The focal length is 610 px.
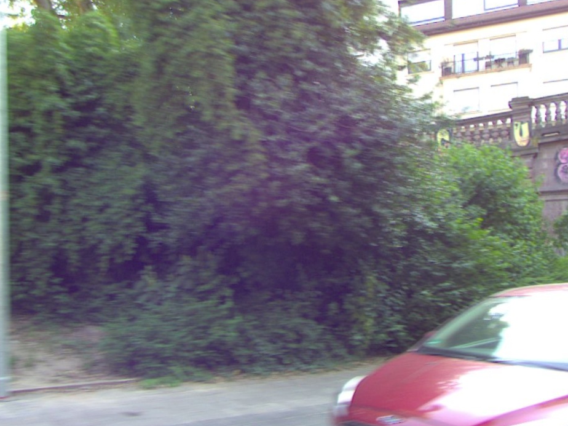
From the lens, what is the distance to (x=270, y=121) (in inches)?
322

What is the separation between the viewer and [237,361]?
8.27 metres

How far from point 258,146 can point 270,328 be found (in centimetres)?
266

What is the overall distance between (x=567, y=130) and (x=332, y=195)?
17.7m

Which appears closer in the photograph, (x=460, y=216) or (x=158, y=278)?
(x=158, y=278)

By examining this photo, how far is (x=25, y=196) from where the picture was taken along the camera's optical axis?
857cm

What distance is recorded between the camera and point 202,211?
26.9 feet

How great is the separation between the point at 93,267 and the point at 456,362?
685cm

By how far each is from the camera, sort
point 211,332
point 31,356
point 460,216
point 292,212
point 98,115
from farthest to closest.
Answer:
point 460,216 → point 98,115 → point 292,212 → point 211,332 → point 31,356

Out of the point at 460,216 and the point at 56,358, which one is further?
the point at 460,216

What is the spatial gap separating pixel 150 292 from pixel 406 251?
18.1 feet

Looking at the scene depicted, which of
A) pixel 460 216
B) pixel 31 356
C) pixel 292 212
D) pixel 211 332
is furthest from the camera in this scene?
pixel 460 216

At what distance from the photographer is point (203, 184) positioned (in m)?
8.57

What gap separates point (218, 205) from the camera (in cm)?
864

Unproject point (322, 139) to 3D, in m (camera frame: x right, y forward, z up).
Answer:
(0.51, 8.79, 0.99)

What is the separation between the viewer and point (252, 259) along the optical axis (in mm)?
9641

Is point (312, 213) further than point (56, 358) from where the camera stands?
Yes

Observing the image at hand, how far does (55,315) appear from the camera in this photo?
8.83 m

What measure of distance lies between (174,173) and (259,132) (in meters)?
2.58

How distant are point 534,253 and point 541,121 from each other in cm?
1052

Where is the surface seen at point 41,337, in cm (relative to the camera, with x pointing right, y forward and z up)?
(-328, 776, -161)

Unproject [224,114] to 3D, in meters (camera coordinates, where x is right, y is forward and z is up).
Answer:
(-0.79, 7.90, 1.23)

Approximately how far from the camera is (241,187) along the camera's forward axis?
316 inches
